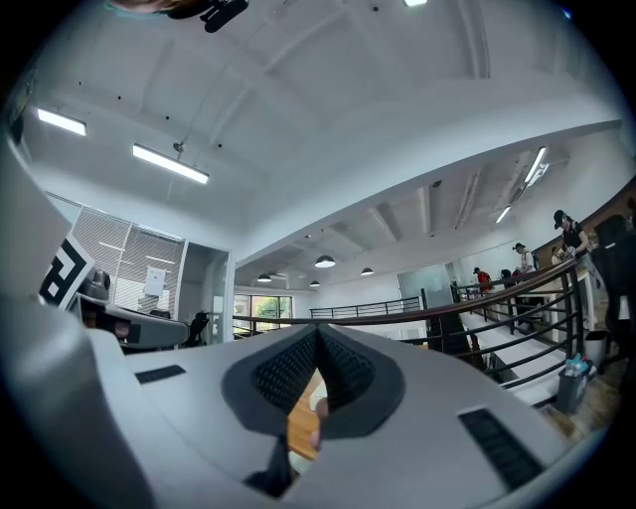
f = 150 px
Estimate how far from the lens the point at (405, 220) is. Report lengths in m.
5.29 meters

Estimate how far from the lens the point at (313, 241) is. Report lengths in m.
6.02 meters

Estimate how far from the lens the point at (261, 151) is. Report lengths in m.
2.51 meters

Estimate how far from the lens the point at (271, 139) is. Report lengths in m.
2.31 meters

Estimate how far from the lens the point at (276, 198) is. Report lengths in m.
2.83 meters

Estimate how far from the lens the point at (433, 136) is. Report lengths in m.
1.18 meters

